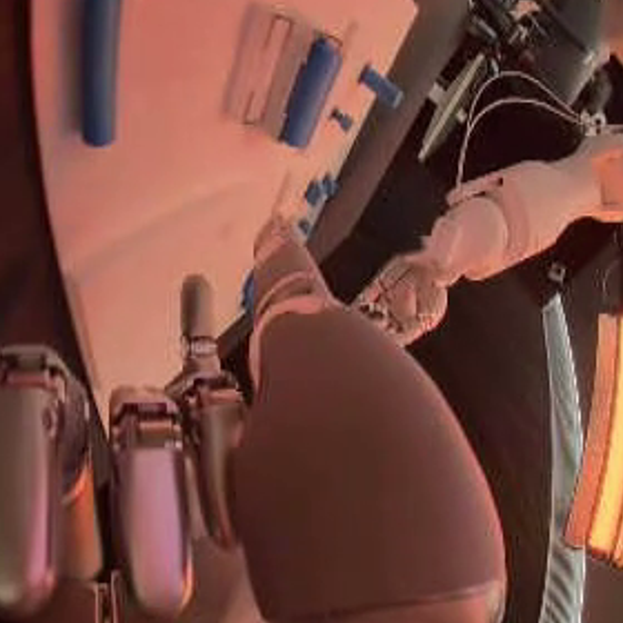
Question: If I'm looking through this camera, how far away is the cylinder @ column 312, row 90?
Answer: 17.9 cm.

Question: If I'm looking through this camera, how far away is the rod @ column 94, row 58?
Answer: 7.1 cm.

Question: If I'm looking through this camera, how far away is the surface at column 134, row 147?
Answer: 12.5 cm.

